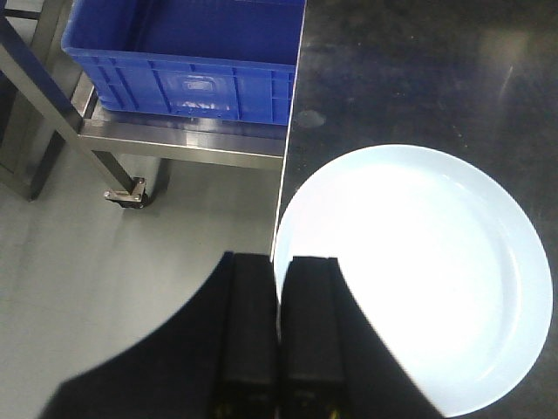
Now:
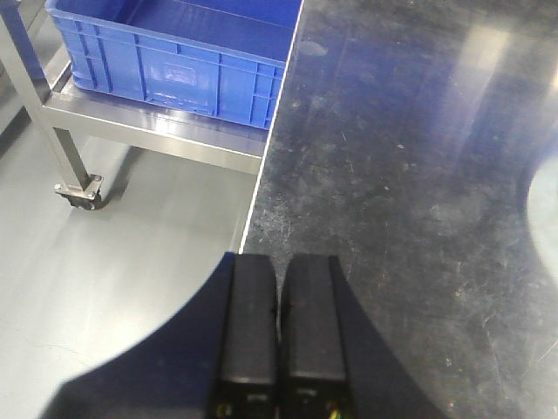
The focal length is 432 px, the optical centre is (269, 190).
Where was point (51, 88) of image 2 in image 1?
[82, 116]
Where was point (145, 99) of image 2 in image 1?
[170, 113]
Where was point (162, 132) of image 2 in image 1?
[192, 145]
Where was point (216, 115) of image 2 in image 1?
[240, 119]
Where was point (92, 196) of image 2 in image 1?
[139, 199]
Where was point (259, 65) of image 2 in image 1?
[273, 72]
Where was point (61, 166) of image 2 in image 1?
[106, 177]
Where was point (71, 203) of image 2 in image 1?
[122, 206]
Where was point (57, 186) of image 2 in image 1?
[106, 193]
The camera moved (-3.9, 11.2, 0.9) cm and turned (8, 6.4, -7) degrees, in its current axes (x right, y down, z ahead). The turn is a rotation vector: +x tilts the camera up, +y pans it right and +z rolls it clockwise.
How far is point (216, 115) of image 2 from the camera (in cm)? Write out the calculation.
Same point in image 1: (240, 119)
Lens distortion: small
Without the rotation = (240, 119) rotated by (-8, -6.4, 7) degrees = (197, 173)
Disparity in y = 173 - 115 = 58 px
Pixels from centre = 173 - 190 = -17 px
Depth = (focal length * move down - pixels from centre * move ahead) / disparity = (432 * 11.2 - (-17) * 0.9) / 58 = (4838.4 - (-15.3)) / 58 = 4853.7 / 58 = 83.7 cm
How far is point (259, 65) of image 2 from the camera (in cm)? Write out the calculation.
Same point in image 1: (273, 72)
Lens distortion: small
Without the rotation = (273, 72) rotated by (-8, -6.4, 7) degrees = (236, 133)
Disparity in y = 133 - 65 = 68 px
Pixels from centre = 133 - 190 = -57 px
Depth = (focal length * move down - pixels from centre * move ahead) / disparity = (432 * 11.2 - (-57) * 0.9) / 68 = (4838.4 - (-51.3)) / 68 = 4889.7 / 68 = 71.9 cm
